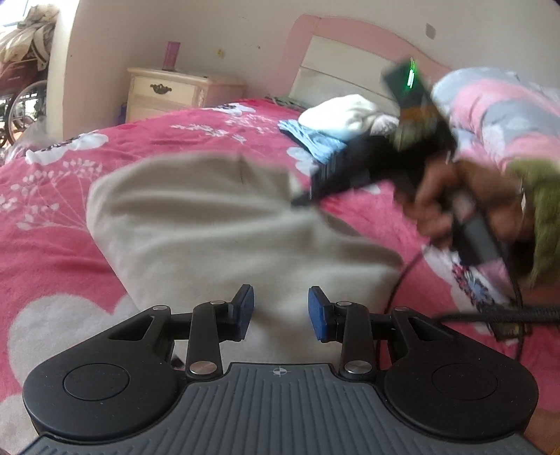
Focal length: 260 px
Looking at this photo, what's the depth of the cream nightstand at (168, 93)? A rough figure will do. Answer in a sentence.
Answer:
The camera depth at the cream nightstand at (168, 93) is 1070 mm.
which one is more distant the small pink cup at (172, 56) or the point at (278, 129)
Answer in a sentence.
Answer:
In this photo, of the small pink cup at (172, 56) and the point at (278, 129), the more distant one is the small pink cup at (172, 56).
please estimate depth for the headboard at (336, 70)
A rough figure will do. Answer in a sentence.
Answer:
Looking through the camera, the headboard at (336, 70) is about 1091 mm away.
